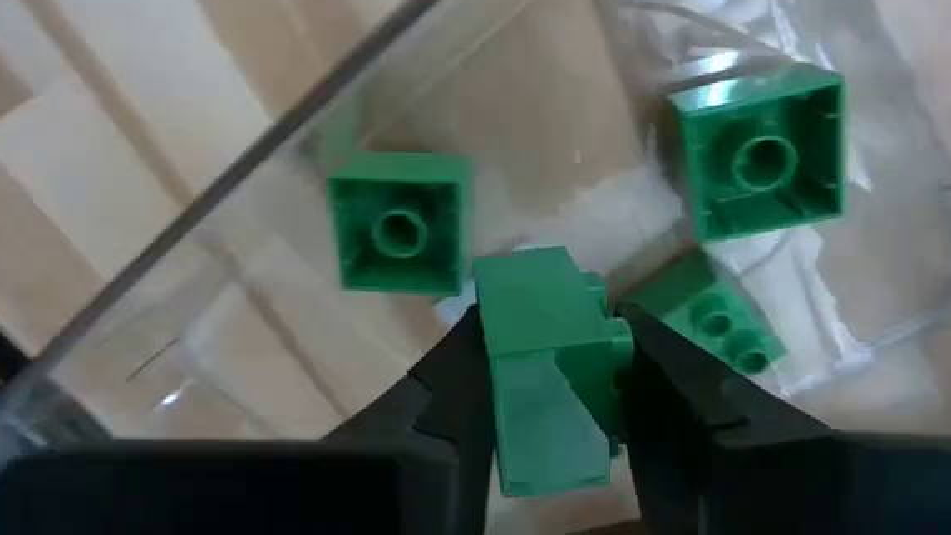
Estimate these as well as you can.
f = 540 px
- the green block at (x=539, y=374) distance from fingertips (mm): 25
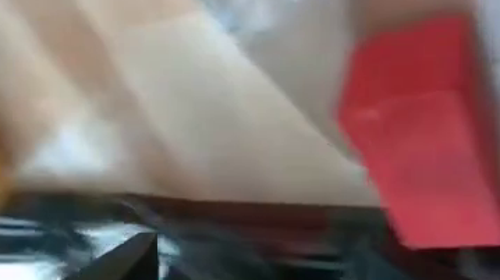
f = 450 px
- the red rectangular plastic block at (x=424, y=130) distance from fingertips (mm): 52
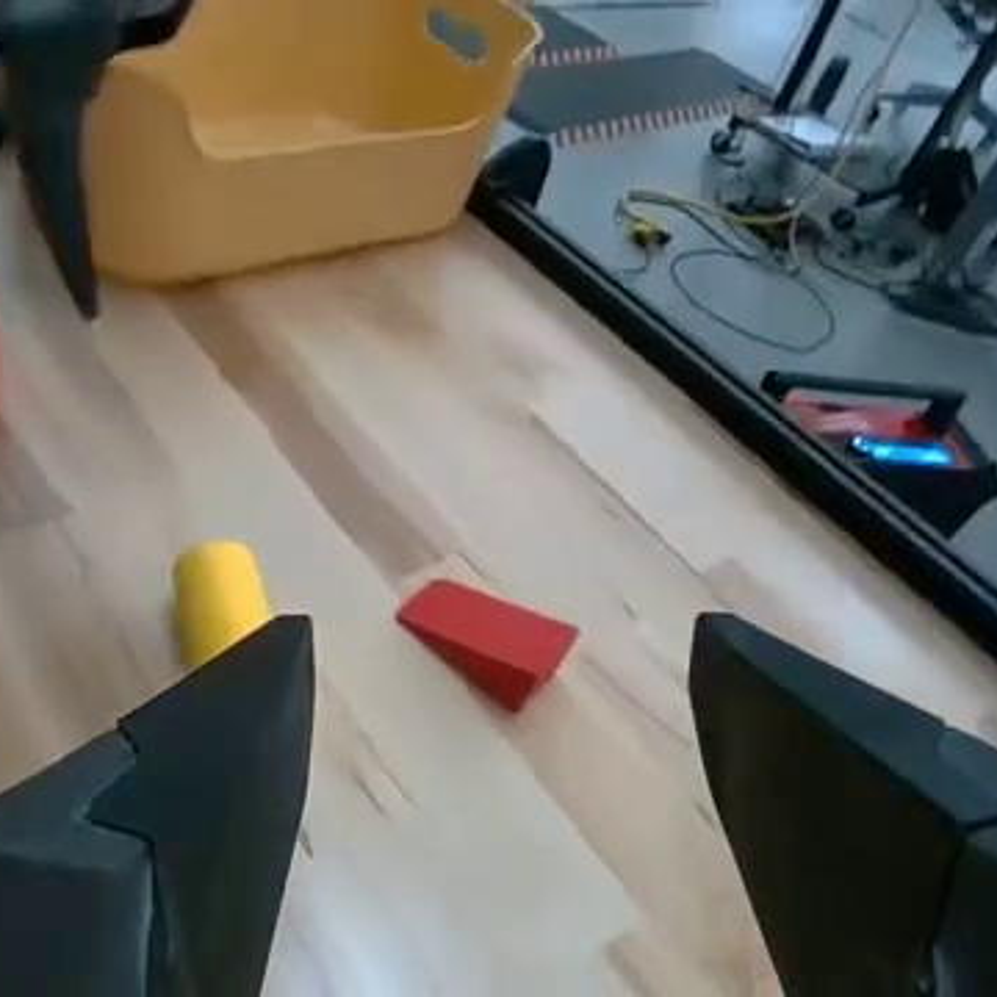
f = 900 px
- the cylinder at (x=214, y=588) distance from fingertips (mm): 211
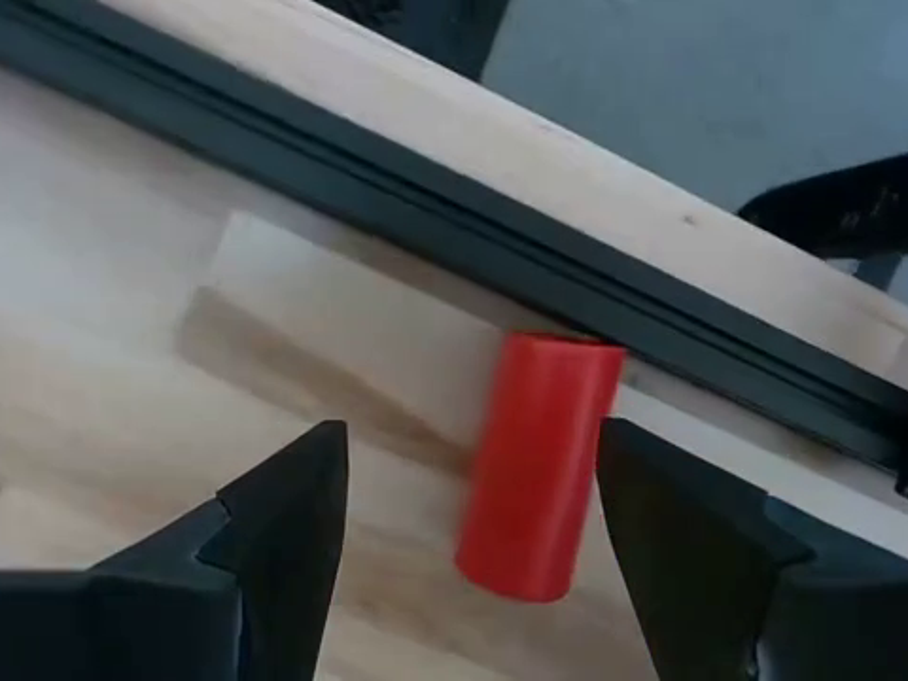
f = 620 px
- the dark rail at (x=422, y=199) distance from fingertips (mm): 65
